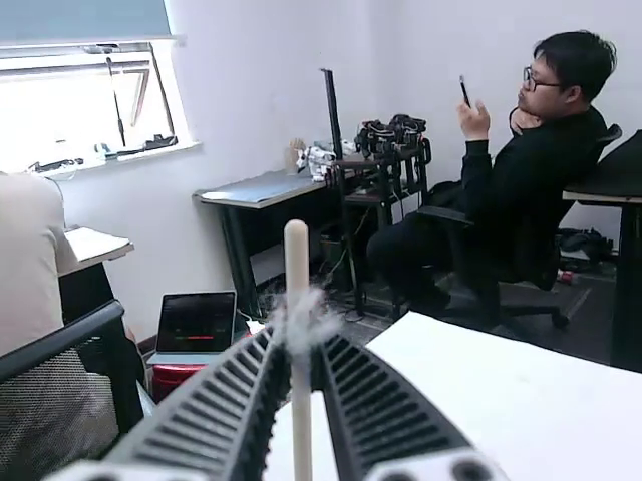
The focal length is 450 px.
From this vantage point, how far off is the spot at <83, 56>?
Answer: 2.01 m
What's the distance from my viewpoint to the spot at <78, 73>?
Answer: 2.05 m
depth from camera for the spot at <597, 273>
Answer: 2.42 m
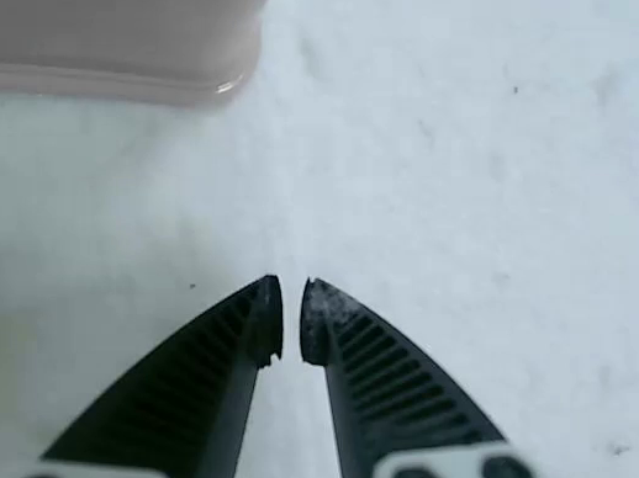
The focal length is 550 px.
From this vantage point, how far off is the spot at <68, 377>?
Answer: 0.14 m
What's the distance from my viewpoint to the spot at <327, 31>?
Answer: 0.18 m
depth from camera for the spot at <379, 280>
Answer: 0.17 m
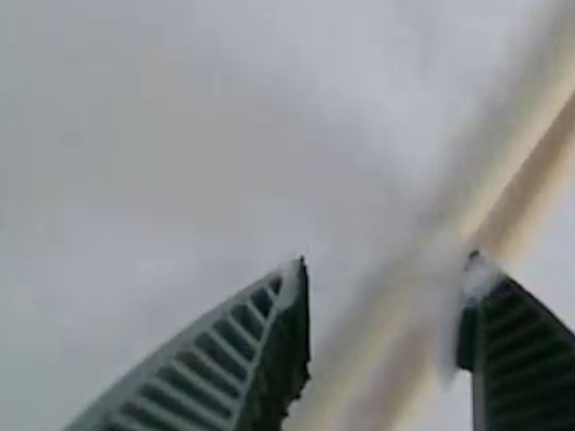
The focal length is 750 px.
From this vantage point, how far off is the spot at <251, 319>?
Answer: 0.11 m
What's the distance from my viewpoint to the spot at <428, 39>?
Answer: 0.12 m
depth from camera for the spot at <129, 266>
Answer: 0.15 m
